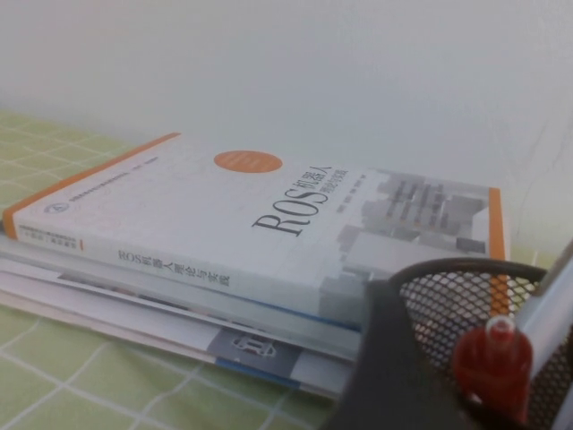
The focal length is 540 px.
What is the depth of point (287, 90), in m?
0.509
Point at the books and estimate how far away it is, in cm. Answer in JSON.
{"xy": [224, 232], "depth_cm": 29.1}
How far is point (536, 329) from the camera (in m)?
0.170
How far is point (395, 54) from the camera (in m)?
0.452
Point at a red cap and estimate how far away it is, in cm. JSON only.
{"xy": [491, 365], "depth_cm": 11.0}
